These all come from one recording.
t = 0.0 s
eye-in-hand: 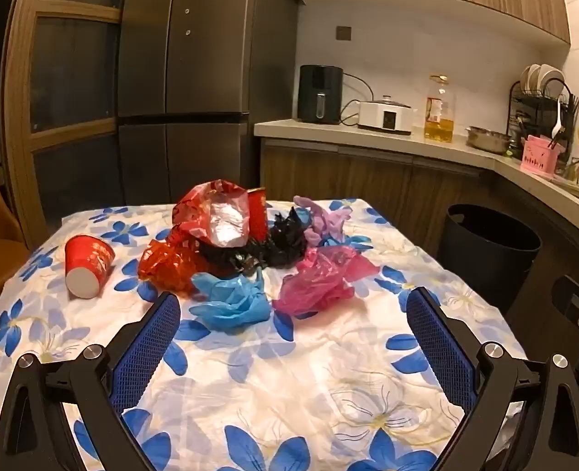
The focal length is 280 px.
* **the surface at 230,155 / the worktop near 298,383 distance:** 36in
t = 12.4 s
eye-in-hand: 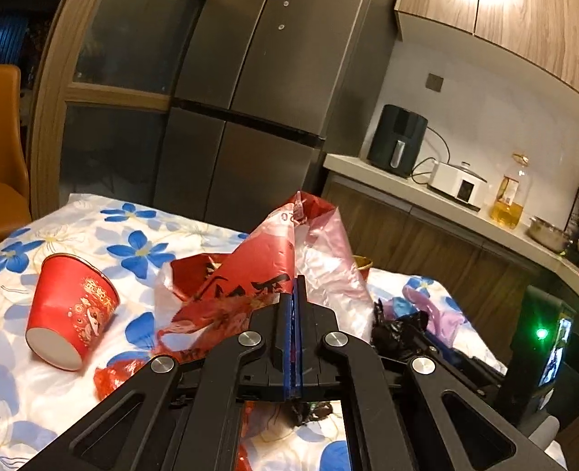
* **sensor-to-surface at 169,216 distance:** 19in
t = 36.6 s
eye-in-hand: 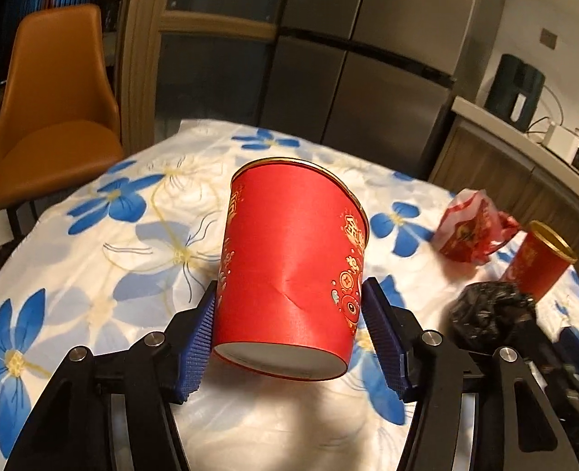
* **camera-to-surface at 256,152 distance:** 13in
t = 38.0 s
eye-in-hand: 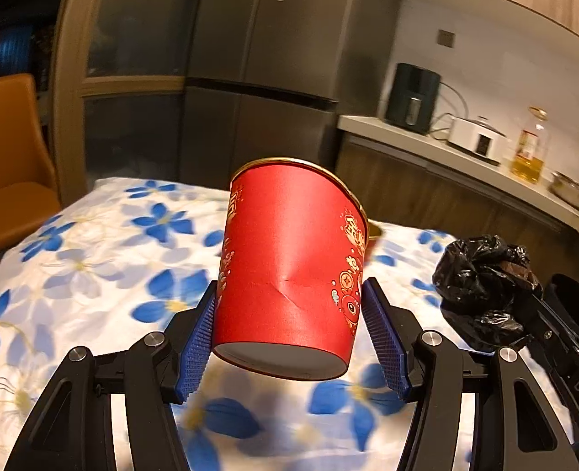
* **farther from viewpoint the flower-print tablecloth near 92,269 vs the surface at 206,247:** the surface at 206,247
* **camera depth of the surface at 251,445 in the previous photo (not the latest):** 4in
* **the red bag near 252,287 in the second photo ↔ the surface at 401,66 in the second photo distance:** 61in
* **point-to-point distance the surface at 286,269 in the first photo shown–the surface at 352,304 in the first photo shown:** 5in
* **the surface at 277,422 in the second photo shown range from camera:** 7in
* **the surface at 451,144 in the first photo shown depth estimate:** 41in
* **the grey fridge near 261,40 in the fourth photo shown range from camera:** 32in
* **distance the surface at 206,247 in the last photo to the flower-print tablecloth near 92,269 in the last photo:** 6in
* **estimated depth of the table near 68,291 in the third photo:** 5in
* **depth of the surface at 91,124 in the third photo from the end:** 32in
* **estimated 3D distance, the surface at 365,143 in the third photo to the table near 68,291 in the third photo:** 35in
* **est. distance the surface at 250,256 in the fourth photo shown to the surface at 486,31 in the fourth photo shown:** 64in
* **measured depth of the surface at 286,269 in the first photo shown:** 16in
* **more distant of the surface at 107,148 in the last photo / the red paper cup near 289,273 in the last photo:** the surface at 107,148 in the last photo
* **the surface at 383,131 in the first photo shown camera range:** 46in
